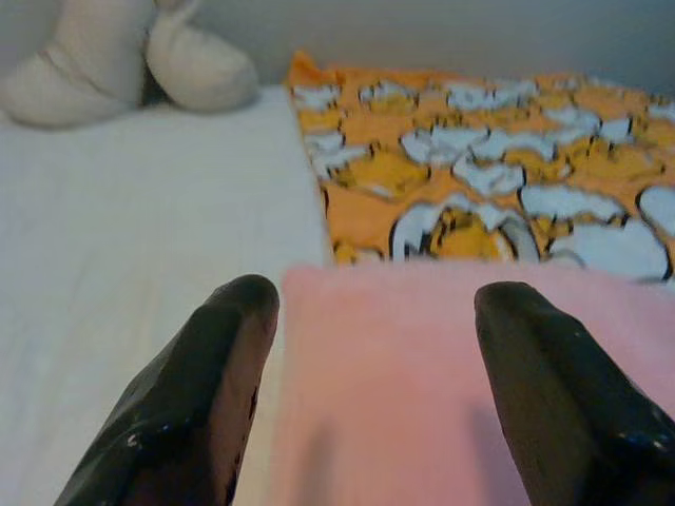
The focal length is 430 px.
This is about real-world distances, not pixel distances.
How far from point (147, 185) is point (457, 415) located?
0.577m

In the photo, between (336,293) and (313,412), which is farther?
(336,293)

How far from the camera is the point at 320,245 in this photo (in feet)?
1.602

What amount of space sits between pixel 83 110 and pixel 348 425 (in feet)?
2.896

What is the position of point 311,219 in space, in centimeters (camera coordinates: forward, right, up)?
(53.3, -3.8, 4.3)

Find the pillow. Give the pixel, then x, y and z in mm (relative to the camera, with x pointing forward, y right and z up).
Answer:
[422,381], at (176, 33, -52)

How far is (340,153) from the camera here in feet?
2.222

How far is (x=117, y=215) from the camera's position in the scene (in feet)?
1.779

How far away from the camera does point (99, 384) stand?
13.08 inches

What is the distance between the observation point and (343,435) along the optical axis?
0.559 ft

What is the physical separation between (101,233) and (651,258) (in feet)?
2.020

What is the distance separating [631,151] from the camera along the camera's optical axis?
0.683m

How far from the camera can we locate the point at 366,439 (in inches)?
6.47

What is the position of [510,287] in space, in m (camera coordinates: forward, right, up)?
(0.095, 0.037, -0.007)

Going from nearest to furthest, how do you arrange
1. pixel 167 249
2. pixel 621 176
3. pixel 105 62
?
pixel 167 249 < pixel 621 176 < pixel 105 62

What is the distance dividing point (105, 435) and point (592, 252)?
49.7 centimetres

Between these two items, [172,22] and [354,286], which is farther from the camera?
[172,22]

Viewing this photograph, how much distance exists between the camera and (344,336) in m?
0.213
